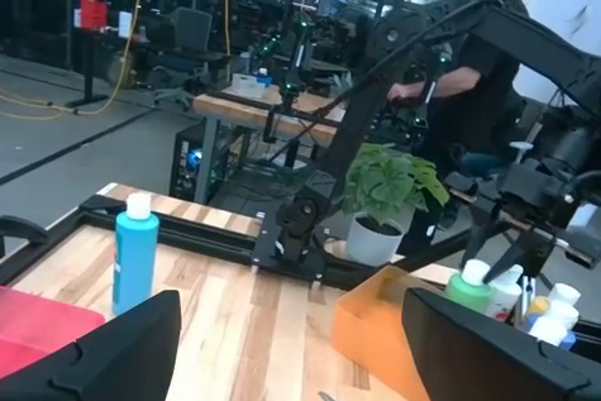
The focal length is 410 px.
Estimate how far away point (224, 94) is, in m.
2.064
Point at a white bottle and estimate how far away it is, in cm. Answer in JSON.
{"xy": [505, 286], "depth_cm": 51.1}
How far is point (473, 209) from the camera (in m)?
0.500
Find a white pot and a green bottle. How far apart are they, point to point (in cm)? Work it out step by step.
White pot: at (373, 246), depth: about 73.7 cm
Green bottle: at (466, 291), depth: about 50.1 cm
Difference in the image plane: about 6.9 cm
Depth difference = 73.7 - 50.1 = 23.6 cm
Distance = sqrt(difference in the image plane^2 + depth difference^2) = sqrt(6.9^2 + 23.6^2) = 24.6 cm
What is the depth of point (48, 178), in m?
2.674
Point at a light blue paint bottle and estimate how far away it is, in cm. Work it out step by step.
Location: (137, 220)
Opposite edges: (115, 253), (155, 255)
Span in the image = sqrt((155 - 115)^2 + (255 - 253)^2) = 40 px
Actual span: about 4.6 cm
Distance from the camera = focal length * actual span / span in the image = 410 * 4.6 / 40 = 47.1 cm
